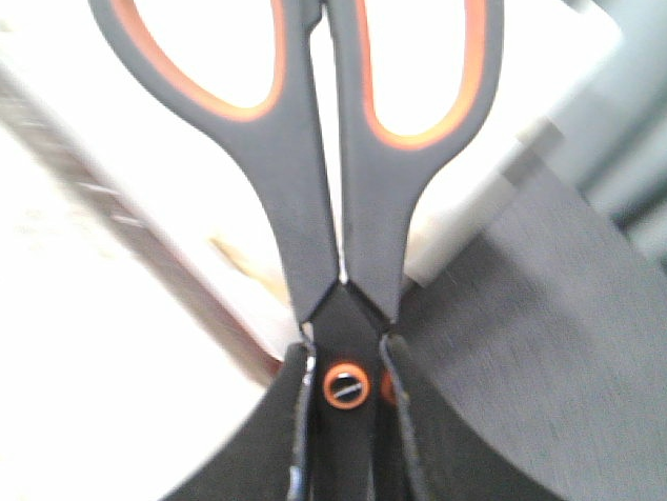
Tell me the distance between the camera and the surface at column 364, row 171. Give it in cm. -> Looks like 11.2 cm.
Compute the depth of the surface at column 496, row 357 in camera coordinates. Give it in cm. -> It's 48.1 cm away.
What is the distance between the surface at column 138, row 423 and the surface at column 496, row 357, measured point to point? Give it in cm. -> I'd say 33.0 cm.
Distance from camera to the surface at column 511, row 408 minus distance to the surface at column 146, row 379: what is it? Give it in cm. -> I'd say 18.4 cm.
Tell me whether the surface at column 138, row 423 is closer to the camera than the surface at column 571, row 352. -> Yes
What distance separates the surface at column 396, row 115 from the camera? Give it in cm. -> It's roughly 24.7 cm from the lens.
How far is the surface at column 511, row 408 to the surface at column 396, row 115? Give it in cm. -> Close to 32.1 cm.
